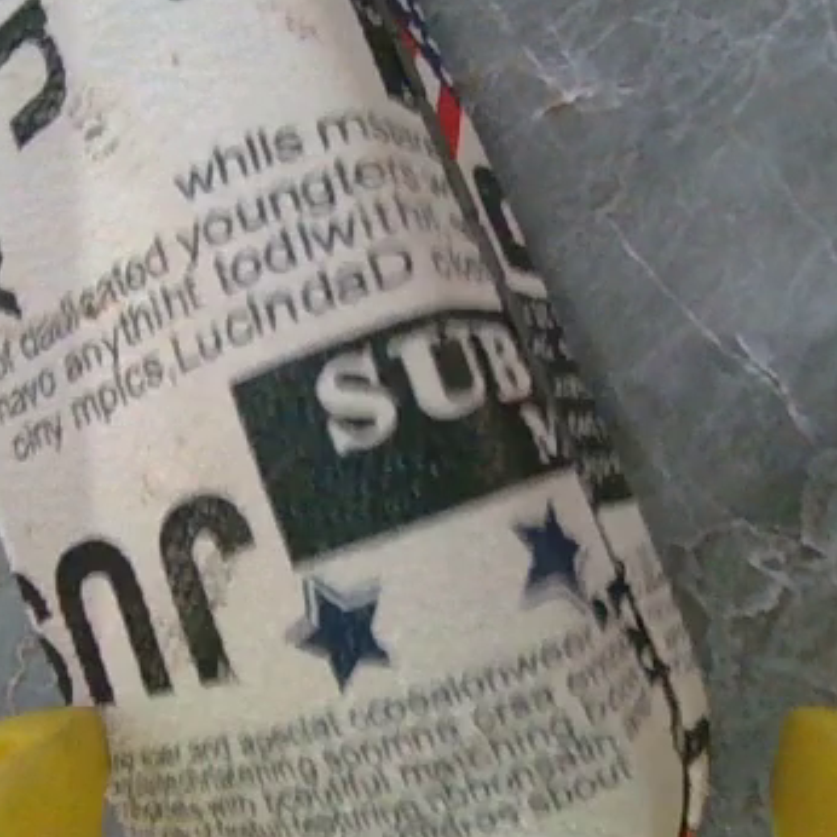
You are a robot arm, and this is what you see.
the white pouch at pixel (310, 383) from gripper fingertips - 4 cm
